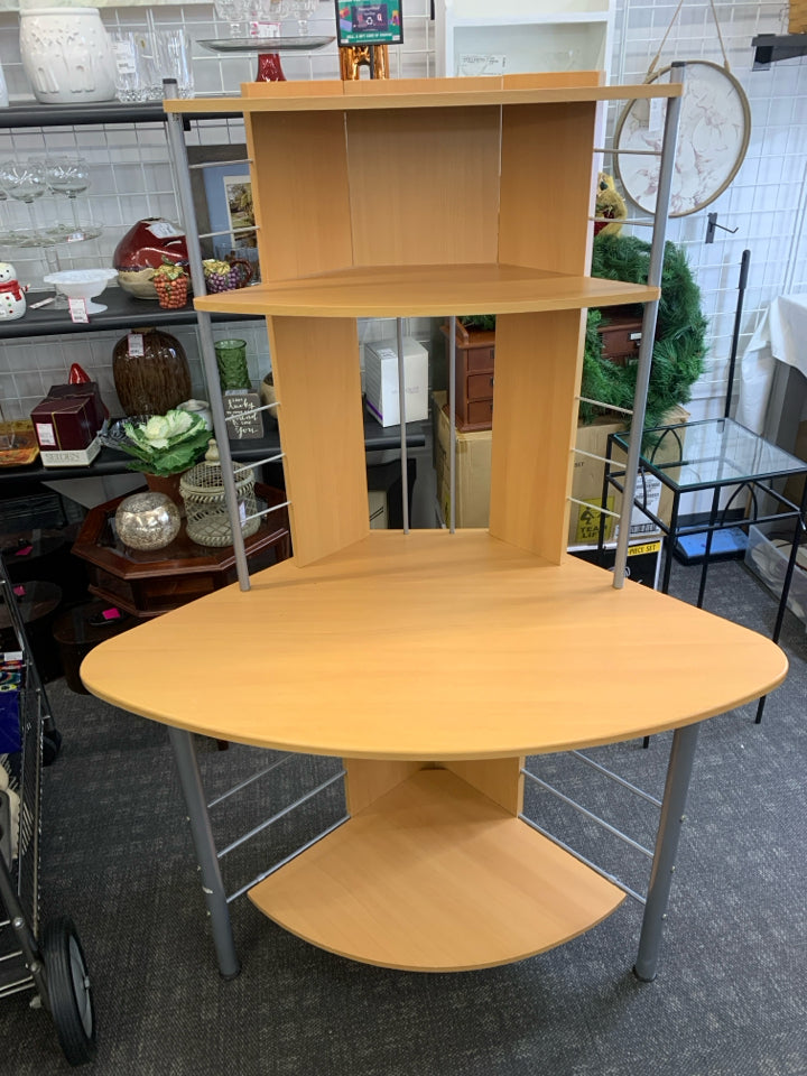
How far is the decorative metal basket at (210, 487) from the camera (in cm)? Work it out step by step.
Endpoints: (212, 439), (212, 548)
Actual size ~ 29.9 cm
Size in the image = 548 - 439 = 109 px
Focal length ~ 830 px
Distance = focal length * actual size / size in the image = 830 * 29.9 / 109 = 227.7 cm
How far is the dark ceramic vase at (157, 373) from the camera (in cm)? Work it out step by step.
Endpoints: (150, 328), (150, 417)
Actual size ~ 26.8 cm
Size in the image = 417 - 328 = 89 px
Distance = focal length * actual size / size in the image = 830 * 26.8 / 89 = 249.9 cm
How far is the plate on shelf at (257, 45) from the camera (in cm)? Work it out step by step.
Endpoints: (197, 43), (335, 40)
Actual size ~ 34.7 cm
Size in the image = sqrt((335 - 197)**2 + (43 - 40)**2) = 138 px
Distance = focal length * actual size / size in the image = 830 * 34.7 / 138 = 208.7 cm
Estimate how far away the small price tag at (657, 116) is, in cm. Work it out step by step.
Endpoints: (658, 97), (656, 133)
Actual size ~ 11.0 cm
Size in the image = sqrt((658 - 656)**2 + (133 - 97)**2) = 36 px
Distance = focal length * actual size / size in the image = 830 * 11.0 / 36 = 253.6 cm
